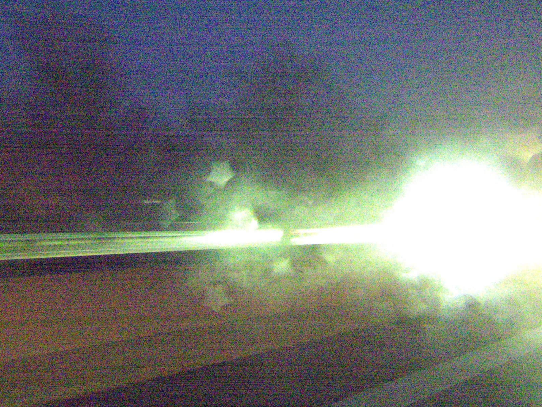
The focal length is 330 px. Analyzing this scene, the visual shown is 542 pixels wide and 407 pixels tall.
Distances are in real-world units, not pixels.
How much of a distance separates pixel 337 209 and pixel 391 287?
4725 cm

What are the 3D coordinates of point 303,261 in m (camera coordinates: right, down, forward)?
(0.39, 0.68, 4.09)

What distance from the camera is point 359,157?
5281 cm

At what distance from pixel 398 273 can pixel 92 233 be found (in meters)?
18.5

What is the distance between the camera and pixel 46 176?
24297 mm

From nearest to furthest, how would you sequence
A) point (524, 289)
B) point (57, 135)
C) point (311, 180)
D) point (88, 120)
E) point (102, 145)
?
point (524, 289) < point (57, 135) < point (102, 145) < point (88, 120) < point (311, 180)

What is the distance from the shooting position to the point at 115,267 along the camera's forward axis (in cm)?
371

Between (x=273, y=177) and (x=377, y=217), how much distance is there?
84.2ft

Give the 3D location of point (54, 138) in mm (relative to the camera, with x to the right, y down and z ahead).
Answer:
(-16780, -4863, 25047)

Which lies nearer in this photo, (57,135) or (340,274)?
(340,274)

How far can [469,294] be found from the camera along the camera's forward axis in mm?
5714

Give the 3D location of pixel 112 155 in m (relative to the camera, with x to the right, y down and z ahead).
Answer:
(-13.18, -3.81, 27.07)

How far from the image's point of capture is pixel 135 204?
120 ft

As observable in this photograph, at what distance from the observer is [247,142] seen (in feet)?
106

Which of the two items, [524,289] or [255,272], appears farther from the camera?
[524,289]

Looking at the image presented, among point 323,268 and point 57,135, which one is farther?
point 57,135

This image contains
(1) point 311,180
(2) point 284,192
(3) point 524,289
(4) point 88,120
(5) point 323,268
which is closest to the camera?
(5) point 323,268

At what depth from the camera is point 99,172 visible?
1049 inches

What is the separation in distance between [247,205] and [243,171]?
3.86 m

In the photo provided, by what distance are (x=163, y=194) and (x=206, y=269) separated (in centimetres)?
3478

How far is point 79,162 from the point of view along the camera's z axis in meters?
30.7

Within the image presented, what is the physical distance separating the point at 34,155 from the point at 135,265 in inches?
1005

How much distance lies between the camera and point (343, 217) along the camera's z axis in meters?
49.8
